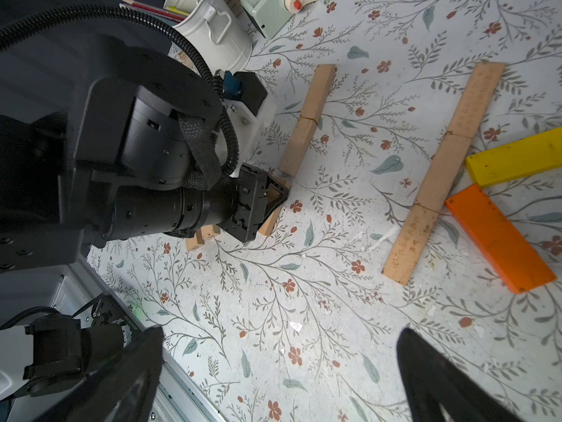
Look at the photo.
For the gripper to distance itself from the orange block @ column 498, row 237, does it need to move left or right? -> left
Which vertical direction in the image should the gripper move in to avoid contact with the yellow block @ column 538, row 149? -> down
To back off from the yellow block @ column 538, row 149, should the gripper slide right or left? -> left
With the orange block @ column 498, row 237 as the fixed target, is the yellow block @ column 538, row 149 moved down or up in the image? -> down
